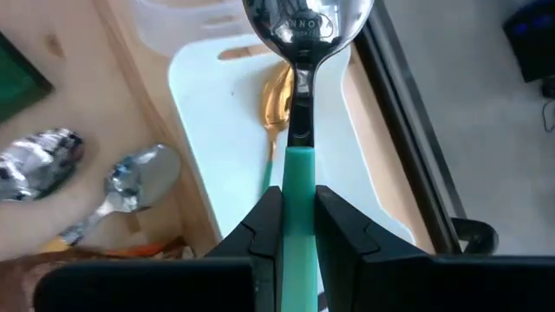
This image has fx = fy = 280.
Q: Depth-wise, which is further back, the gold spoon @ [277, 102] or the spot at [512, 55]? Reply in plain English.
A: Of the gold spoon @ [277, 102] and the spot at [512, 55], the camera is farther from the spot at [512, 55].
Q: How much distance separates the camera from the white tray @ [217, 130]? Reply in plain English.
A: The z-distance from the camera to the white tray @ [217, 130] is 0.25 m.
Q: the spot at [55, 34] or the spot at [508, 45] nearer to camera
Reply in plain English.
A: Of the two, the spot at [55, 34] and the spot at [508, 45], the one nearest the camera is the spot at [55, 34].
Q: Length of the straight line joining the gold spoon @ [277, 102] and the spot at [537, 61]? Reply in plain English.
A: distance from the gold spoon @ [277, 102] to the spot at [537, 61] is roughly 2.48 m
